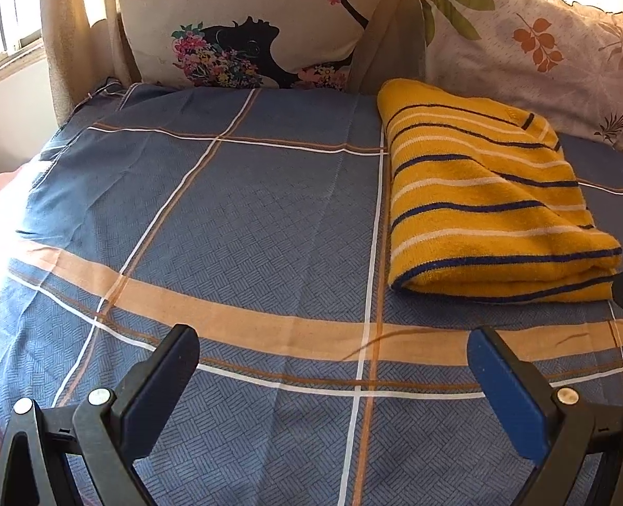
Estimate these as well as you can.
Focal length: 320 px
(1) What's the camera depth reading for the spot at (399,113)? Report lengths in centimetres. Round it.
Solution: 27 centimetres
(2) Distance to the spot at (167,265) exceeds distance to the spot at (198,450) by how much? Report lengths in centimetres. Round it.
Solution: 8 centimetres
(3) Okay, the spot at (437,247) versus the spot at (358,21): which one's closer to the camera?
Solution: The spot at (437,247)
(4) i need the depth for the spot at (297,124)
Report lengths in centimetres. Round it.
Solution: 35 centimetres
(5) Where along the depth axis is the spot at (229,95), counting from the camera? Report lengths in centimetres. Round it.
Solution: 40 centimetres
